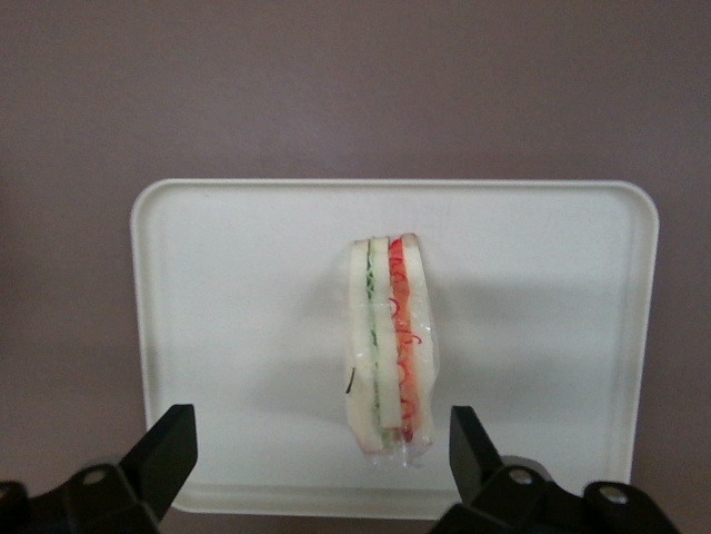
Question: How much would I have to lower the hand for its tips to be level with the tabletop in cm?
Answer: The drop is 16.4 cm.

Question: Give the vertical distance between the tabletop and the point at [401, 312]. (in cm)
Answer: It's 3.7 cm up.

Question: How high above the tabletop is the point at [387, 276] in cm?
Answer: Its height is 2.5 cm.

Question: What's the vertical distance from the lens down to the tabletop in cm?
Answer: It's 31.7 cm up.

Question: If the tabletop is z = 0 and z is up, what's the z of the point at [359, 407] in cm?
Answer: It's 5.1 cm up.

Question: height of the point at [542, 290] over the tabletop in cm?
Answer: It's 0.0 cm up.

